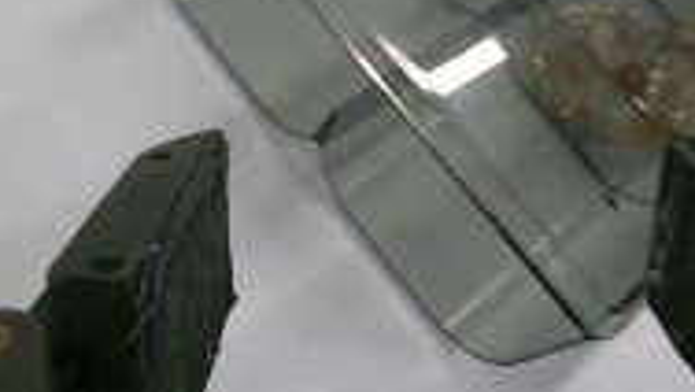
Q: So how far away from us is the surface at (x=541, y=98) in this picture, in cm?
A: 20.2 centimeters.
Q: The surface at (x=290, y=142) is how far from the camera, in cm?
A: 18.1 centimeters.
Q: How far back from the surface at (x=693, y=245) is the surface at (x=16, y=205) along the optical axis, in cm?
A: 6.7 centimeters.
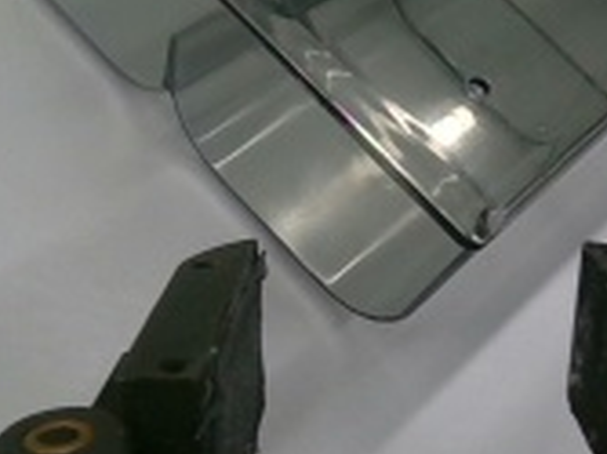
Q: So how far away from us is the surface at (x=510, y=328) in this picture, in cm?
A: 15.7 centimeters.
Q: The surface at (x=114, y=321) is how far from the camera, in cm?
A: 13.9 centimeters.
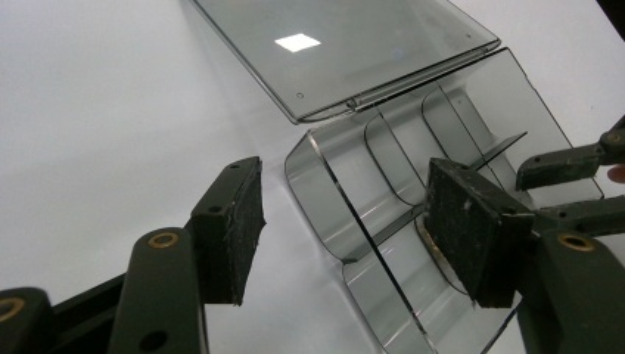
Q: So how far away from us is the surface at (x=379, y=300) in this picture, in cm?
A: 14.9 centimeters.
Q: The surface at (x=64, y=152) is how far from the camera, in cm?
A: 13.9 centimeters.
